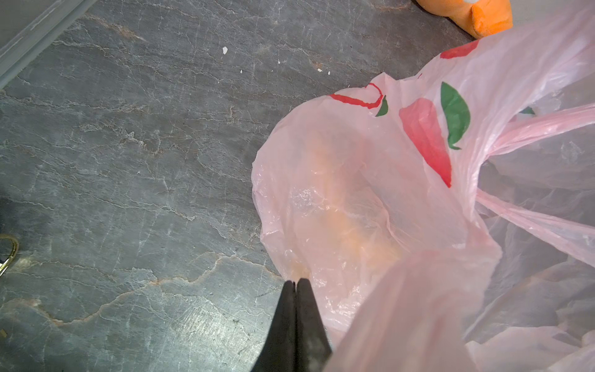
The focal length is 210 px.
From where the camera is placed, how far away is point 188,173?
23.8 cm

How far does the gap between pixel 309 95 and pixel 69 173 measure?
11.12 inches

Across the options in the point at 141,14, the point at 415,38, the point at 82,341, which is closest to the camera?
the point at 82,341

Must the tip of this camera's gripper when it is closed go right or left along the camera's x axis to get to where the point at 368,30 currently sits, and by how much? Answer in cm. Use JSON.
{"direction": "right", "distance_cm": 11.5}

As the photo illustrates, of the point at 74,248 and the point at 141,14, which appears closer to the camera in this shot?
the point at 74,248

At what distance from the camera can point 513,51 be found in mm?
105

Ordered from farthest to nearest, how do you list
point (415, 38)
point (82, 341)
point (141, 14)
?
1. point (415, 38)
2. point (141, 14)
3. point (82, 341)

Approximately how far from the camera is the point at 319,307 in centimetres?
13.6

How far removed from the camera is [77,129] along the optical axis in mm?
223

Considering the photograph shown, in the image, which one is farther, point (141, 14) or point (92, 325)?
point (141, 14)

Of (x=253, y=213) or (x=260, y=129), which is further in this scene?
(x=260, y=129)

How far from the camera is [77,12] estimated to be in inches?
9.63

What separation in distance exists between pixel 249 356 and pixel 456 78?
0.285 meters

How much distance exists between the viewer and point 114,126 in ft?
0.757

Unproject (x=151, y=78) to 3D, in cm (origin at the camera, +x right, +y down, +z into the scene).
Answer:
(-17.4, -11.3, 24.9)

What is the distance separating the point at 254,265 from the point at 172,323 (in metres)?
0.093

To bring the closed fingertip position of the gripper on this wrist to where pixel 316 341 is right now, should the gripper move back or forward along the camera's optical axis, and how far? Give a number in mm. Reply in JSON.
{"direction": "back", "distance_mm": 33}

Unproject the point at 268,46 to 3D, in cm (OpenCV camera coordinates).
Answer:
(-3.9, -17.3, 29.1)

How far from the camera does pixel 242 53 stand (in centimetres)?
28.0

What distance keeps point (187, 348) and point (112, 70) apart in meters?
0.297

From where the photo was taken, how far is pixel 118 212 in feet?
0.710

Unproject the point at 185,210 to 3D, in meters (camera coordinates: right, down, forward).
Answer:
(-0.123, 0.033, 0.230)

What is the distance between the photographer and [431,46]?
359 mm

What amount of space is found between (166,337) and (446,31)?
23.06 inches

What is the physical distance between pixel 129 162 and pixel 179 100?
8.6 cm

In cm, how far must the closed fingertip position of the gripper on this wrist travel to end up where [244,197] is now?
16.6

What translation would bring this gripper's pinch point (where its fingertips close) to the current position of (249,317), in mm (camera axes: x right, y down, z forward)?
(-51, 89, 129)
